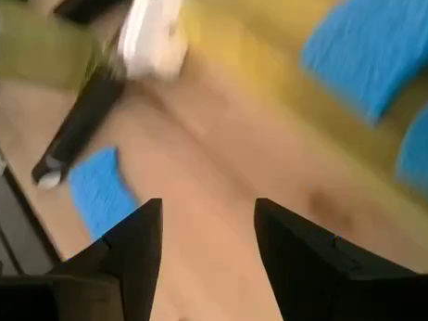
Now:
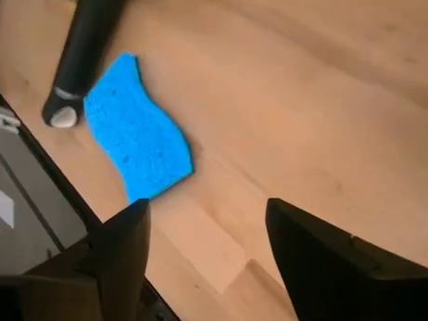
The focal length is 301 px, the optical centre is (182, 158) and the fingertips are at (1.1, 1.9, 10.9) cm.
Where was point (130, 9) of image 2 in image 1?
[116, 111]
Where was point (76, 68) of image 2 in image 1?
[67, 142]
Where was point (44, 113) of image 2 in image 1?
[34, 172]
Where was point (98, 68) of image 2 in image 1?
[84, 148]
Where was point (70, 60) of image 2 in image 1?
[64, 137]
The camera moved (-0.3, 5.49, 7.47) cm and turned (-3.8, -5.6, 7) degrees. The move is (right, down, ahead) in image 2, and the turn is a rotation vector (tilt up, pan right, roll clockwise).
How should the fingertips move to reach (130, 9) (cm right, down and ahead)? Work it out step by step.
Same point in image 1: (116, 111)
Lens distortion: small
With the camera's turn undone = (116, 111) rotated by (3.8, 5.6, -7) degrees = (139, 98)
Disparity in y = 98 - 9 = 89 px
Pixels from centre = 98 - 158 = -60 px
Depth = (focal length × move down - pixels from centre × move ahead) / disparity = (301 × 5.49 - (-60) × 7.47) / 89 = (1652.49 - (-448.2)) / 89 = 2100.69 / 89 = 23.6 cm
Right of the camera = (x - centre x) × depth / focal length = (130 - 182) × 23.6 / 301 = -4.1 cm
Down from the camera = (y - centre y) × depth / focal length = (9 - 158) × 23.6 / 301 = -11.7 cm
Offset = (right, down, depth) - fingertips = (-4.1, -11.7, 23.6) - (1.1, 1.9, 10.9) = (-5.2, -13.6, 12.7) cm
Between the fingers? no
